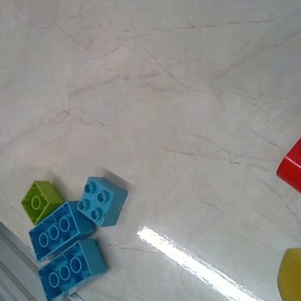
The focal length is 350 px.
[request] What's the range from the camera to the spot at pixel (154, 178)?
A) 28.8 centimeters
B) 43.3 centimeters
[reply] A
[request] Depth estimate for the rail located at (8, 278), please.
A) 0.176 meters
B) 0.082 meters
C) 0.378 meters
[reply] C
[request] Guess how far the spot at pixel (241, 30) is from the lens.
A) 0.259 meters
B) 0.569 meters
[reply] A
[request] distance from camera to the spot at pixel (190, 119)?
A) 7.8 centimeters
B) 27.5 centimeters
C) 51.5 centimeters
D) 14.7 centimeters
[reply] B
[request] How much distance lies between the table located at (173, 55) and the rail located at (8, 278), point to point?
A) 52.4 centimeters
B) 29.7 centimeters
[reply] B
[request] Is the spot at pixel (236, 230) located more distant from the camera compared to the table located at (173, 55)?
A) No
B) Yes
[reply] A
